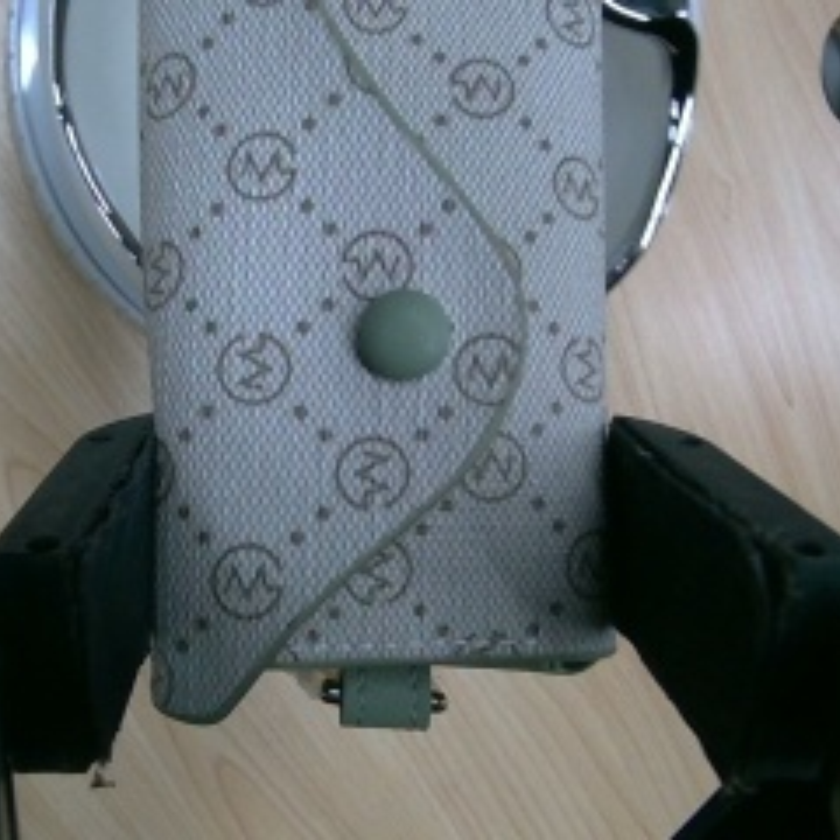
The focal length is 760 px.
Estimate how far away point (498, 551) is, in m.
0.083
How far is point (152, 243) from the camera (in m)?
0.082
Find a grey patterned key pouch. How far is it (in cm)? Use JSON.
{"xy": [372, 131], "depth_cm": 8.1}
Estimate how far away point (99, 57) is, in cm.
15.2
